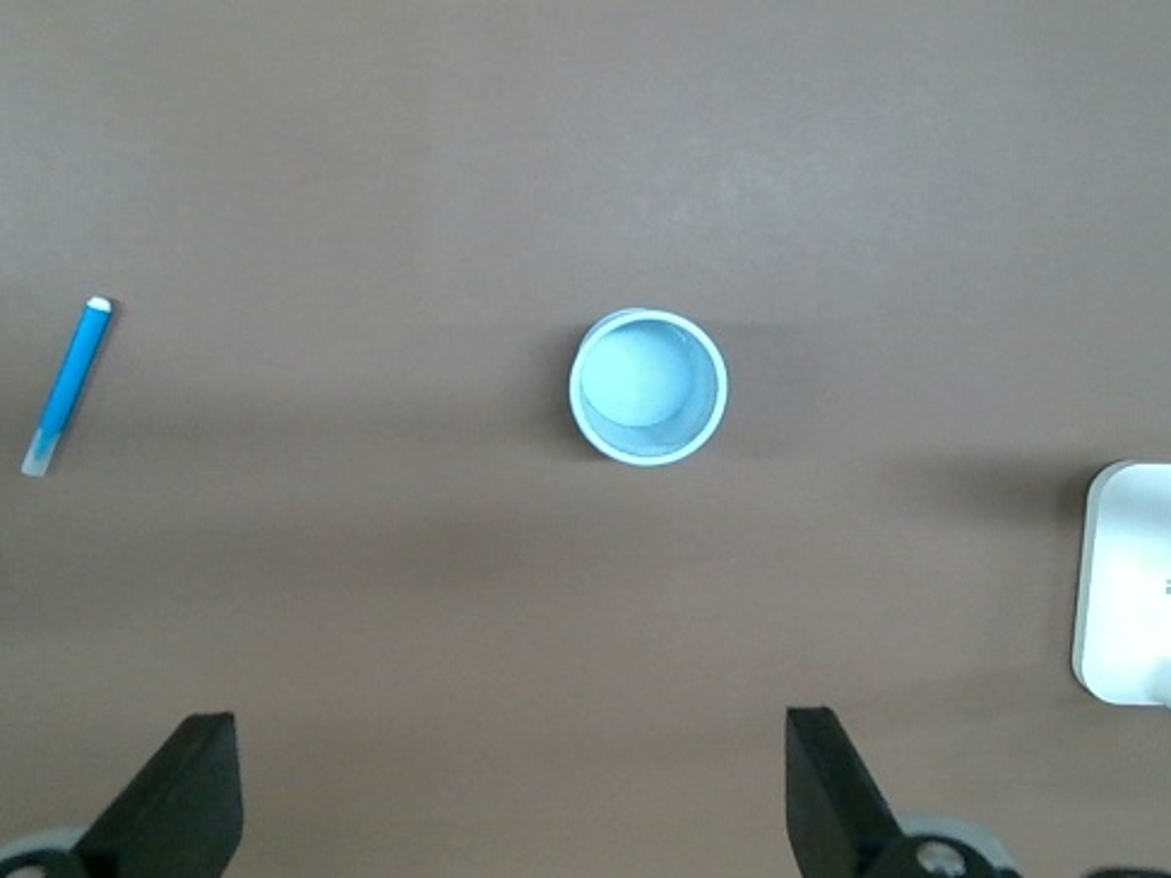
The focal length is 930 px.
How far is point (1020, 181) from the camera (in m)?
0.609
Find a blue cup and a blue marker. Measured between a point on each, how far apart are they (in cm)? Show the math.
Blue cup: pixel (648, 374), depth ~ 62.0 cm
Blue marker: pixel (97, 313), depth ~ 62.0 cm
Offset across the image ~ 37.1 cm
Depth offset = 62.0 - 62.0 = 0.0 cm
Total distance = sqrt(offset across the image**2 + depth offset**2) = sqrt(37.1**2 + 0.0**2) = 37.1 cm
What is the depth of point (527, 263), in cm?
62.3
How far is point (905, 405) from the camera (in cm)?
62.7
